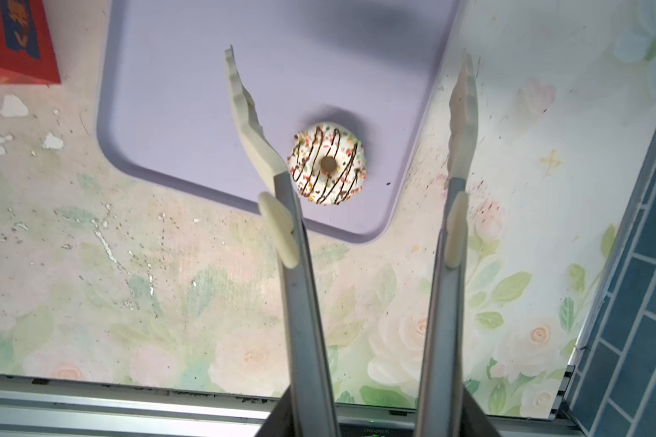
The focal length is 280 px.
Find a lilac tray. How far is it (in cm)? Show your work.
Location: (337, 37)
Edge pixels: (103, 65), (426, 107)
Size in the image = sqrt((426 - 103)^2 + (107 - 65)^2) = 326 px
Physical size: about 28.0 cm
Distance from the camera = focal length * physical size / size in the image = 280 * 28.0 / 326 = 24.0 cm
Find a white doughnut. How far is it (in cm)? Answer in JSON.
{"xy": [326, 158], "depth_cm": 25.4}
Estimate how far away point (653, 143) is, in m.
0.34
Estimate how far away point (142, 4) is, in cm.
23.3
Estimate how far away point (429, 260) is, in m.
0.32
